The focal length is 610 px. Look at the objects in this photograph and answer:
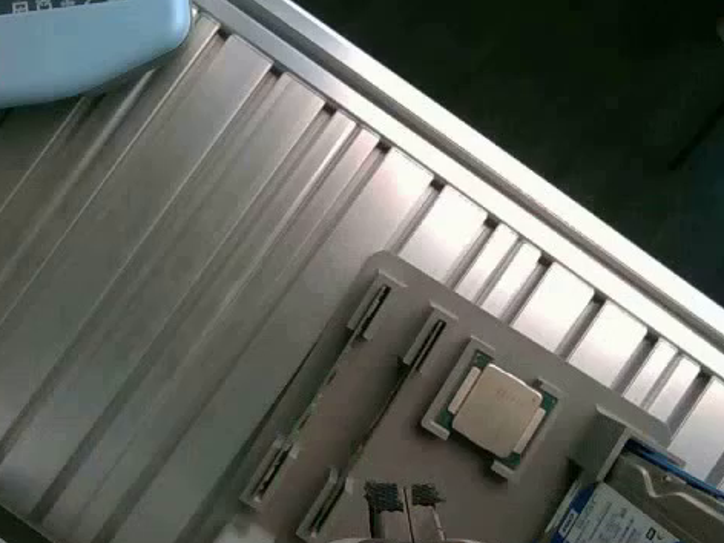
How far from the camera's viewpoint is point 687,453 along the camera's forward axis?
0.361m

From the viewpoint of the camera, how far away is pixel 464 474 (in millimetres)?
349

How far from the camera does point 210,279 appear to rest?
0.361m

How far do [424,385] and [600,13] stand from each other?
3.900ft

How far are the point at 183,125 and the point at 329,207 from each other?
10.1 centimetres

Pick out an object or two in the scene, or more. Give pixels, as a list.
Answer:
- hard drive (632, 528)

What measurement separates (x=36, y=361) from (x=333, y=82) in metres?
0.243

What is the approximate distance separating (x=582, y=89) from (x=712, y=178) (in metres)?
0.327

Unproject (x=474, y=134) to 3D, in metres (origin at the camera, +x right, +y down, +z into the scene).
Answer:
(0.069, -0.084, 0.368)

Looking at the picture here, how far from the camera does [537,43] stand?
4.080ft

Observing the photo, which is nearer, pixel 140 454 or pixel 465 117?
pixel 140 454

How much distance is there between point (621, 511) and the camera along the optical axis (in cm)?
28.3

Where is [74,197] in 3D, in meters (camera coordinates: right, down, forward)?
(-0.172, -0.044, 0.362)

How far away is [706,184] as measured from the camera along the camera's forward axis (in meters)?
1.229

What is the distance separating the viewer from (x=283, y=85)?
1.205ft

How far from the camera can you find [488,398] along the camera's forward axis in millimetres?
343
